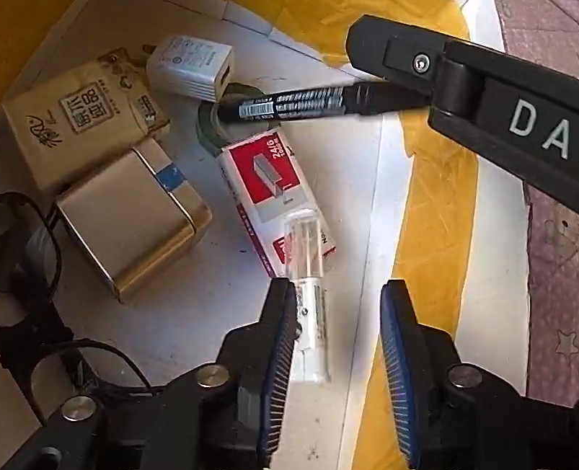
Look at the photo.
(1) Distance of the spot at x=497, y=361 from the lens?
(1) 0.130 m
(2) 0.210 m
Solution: 1
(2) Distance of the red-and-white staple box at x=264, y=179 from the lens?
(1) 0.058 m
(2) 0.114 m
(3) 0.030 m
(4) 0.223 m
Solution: 4
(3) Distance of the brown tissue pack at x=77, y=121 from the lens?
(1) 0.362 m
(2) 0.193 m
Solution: 2
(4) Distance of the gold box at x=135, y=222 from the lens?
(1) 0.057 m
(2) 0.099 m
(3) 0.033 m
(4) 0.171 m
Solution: 4
